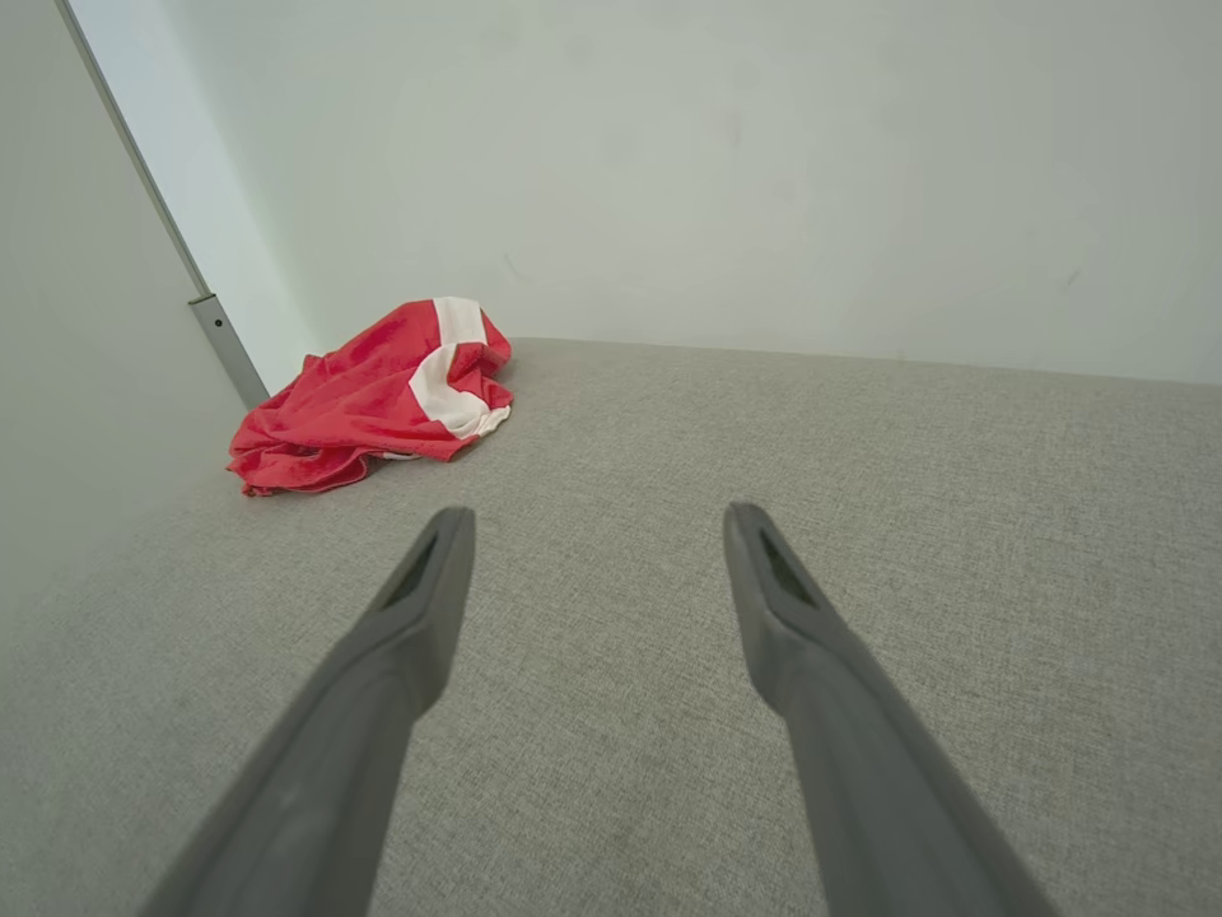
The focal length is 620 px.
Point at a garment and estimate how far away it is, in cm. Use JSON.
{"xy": [391, 399], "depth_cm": 41.6}
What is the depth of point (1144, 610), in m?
0.191
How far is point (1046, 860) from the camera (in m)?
0.145
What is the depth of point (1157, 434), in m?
0.267
